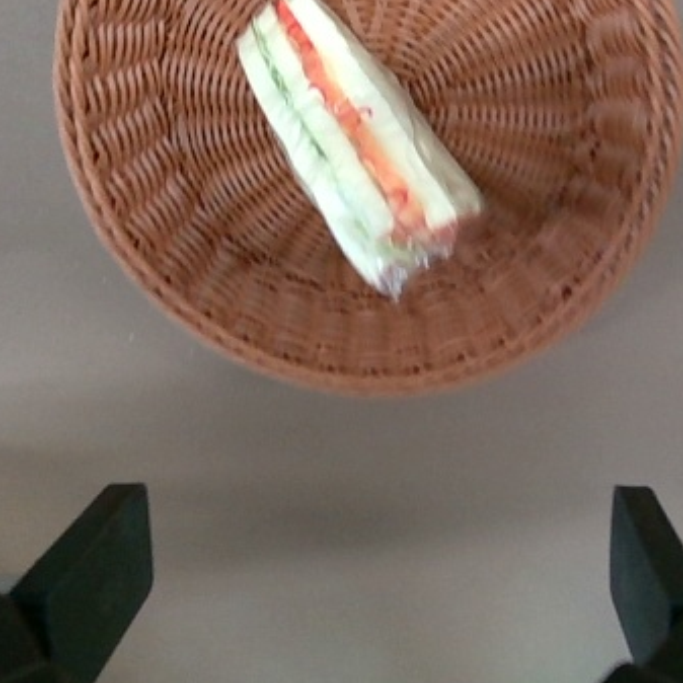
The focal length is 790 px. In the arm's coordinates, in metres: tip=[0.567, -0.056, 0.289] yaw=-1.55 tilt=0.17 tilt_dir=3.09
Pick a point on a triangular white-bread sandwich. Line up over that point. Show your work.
Triangular white-bread sandwich: at (392, 193)
Where the gripper would land: (416, 248)
Gap right in the picture: about -0.010 m
Gap up in the picture: about 0.019 m
Picture right, in the arm's axes = (cos(yaw), sin(yaw)) = (cos(-1.55), sin(-1.55)) = (0.021, -1.000)
Picture up, in the arm's axes = (-sin(yaw), cos(yaw)) = (1.000, 0.021)
Move = gap right * picture right + gap up * picture up = -0.010 * (0.021, -1.000) + 0.019 * (1.000, 0.021) = (0.019, 0.010) m
New position = tip + move = (0.567, -0.056) + (0.019, 0.010) = (0.586, -0.046) m
Length of the move = sqrt(0.019^2 + 0.010^2) = 0.021 m
Lined up already (within 0.02 m)? 0.021 >= 0.02, so no
